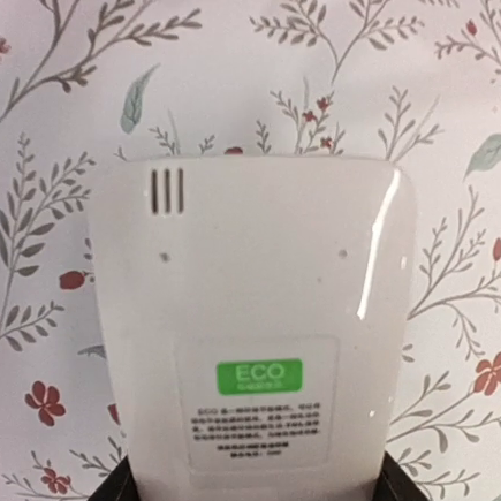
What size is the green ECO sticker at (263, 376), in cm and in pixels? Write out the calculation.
Physical span ≈ 1.5 cm
Edges: (218, 379), (302, 375)
Span in pixels = √((302 − 218)² + (379 − 375)²) = 84 px
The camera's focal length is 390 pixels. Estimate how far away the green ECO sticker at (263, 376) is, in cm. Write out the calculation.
Distance = focal length × physical span / span in pixels = 390 × 1.5 / 84 = 7.0 cm
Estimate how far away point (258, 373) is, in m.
0.066
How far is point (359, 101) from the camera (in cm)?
11.8
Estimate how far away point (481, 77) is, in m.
0.119
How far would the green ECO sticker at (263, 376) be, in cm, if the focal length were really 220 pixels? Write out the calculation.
Distance = focal length × physical span / span in pixels = 220 × 1.5 / 84 = 3.9 cm
